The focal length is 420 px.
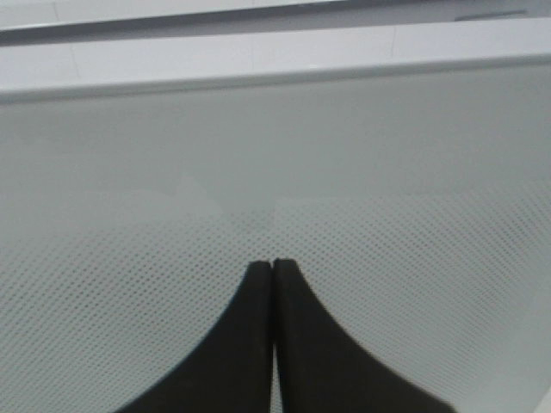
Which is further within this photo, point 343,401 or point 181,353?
point 181,353

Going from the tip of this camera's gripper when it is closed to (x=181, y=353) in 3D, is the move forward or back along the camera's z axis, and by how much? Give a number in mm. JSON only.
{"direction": "forward", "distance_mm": 82}

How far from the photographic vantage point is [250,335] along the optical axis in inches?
3.17

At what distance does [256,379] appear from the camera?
0.066 metres

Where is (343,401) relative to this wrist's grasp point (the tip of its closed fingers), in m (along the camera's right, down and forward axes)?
(0.010, -0.002, -0.062)

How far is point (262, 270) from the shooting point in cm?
11.0

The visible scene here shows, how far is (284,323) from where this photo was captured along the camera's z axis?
0.086m

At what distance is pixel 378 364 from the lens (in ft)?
0.231

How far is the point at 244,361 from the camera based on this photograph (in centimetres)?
7.2

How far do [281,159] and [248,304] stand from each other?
0.082 meters

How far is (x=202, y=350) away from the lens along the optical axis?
76mm

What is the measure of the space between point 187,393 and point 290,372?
1.7 centimetres

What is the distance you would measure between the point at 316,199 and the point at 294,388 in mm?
116

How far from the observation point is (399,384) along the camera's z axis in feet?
0.209

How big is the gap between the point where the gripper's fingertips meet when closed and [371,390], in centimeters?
6.1

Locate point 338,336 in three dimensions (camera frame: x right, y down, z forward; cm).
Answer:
(1.2, 2.8, 8.0)

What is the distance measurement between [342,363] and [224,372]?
19mm

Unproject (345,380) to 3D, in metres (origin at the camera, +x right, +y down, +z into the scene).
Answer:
(0.011, 0.029, 0.065)

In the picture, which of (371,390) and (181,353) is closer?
(371,390)

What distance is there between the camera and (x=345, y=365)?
0.070 metres

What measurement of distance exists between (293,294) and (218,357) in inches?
1.05

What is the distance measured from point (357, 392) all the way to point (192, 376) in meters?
0.026

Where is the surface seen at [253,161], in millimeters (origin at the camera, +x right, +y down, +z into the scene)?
(-8, -10, 164)
